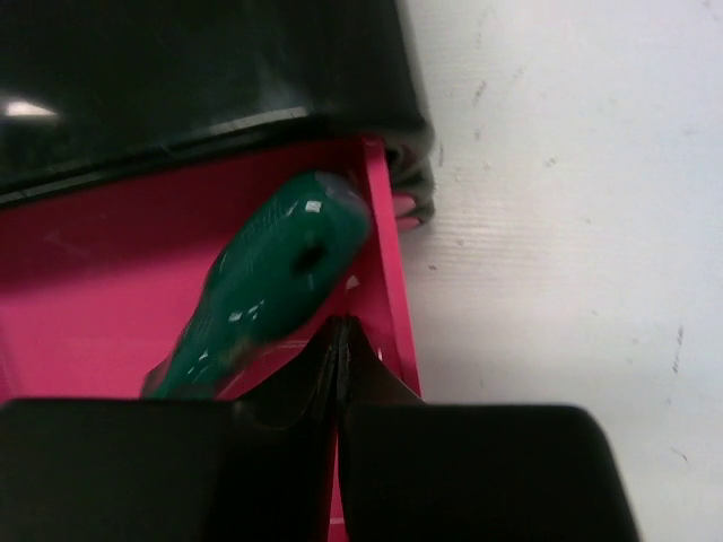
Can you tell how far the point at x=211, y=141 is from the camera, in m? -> 0.095
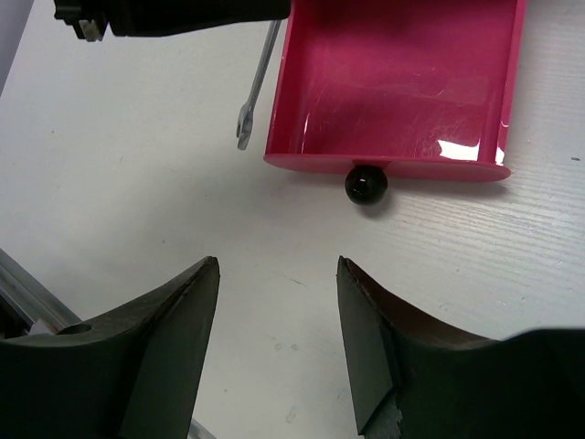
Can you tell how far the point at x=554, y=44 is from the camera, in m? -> 0.235
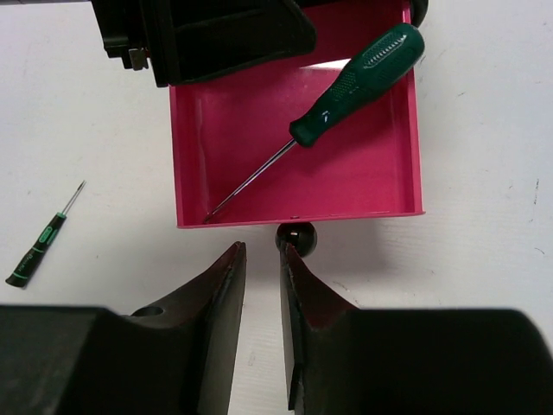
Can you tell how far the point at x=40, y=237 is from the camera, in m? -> 0.413
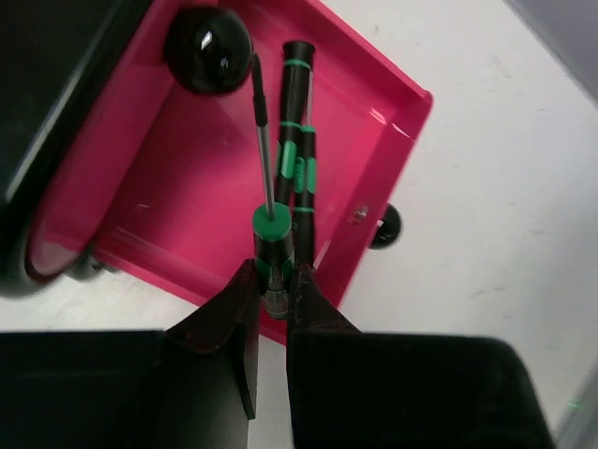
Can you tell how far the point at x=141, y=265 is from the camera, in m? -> 0.171
